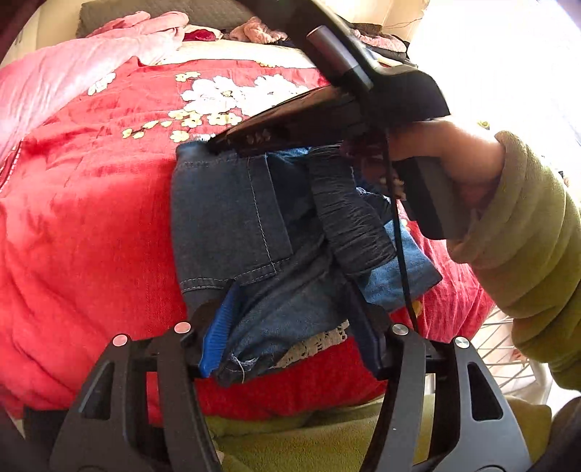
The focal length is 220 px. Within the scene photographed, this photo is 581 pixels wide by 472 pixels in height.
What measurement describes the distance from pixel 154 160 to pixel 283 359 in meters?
0.205

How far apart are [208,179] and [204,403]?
144 millimetres

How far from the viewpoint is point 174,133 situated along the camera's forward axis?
0.215 metres

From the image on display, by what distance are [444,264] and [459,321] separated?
7.2cm

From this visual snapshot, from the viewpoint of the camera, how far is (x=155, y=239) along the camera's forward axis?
0.137 meters

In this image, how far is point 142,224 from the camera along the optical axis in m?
0.140

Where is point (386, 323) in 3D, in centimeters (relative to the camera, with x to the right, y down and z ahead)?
(3.9, 3.7, 7.8)

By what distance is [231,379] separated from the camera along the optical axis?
0.323ft

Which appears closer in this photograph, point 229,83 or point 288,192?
point 288,192

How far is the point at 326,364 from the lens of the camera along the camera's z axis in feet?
0.438

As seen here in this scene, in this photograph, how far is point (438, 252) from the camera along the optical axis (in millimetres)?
213

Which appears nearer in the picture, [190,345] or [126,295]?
[190,345]

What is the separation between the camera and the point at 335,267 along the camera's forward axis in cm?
12.6

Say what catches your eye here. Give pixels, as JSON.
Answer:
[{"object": "white wire basket", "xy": [508, 352]}, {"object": "red floral blanket", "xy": [86, 217]}]

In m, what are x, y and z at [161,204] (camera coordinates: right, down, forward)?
(-0.101, -0.021, 0.154)

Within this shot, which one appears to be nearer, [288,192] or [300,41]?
[300,41]

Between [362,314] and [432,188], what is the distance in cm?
8.0

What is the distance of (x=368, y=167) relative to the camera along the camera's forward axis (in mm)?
130
